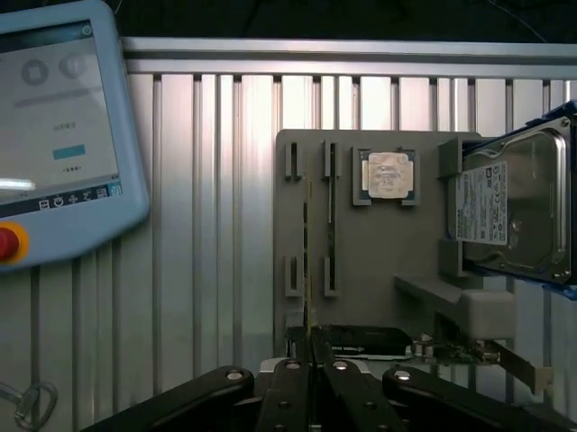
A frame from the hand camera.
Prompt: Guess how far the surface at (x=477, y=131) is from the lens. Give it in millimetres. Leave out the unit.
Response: 360

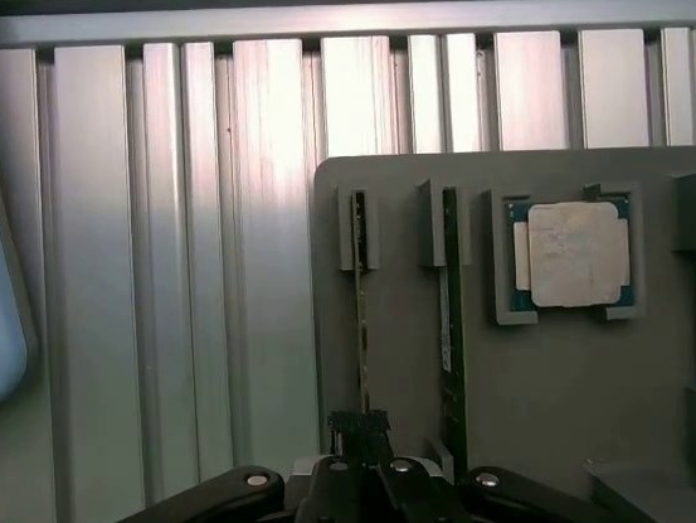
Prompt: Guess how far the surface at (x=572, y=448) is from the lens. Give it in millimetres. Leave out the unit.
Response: 222

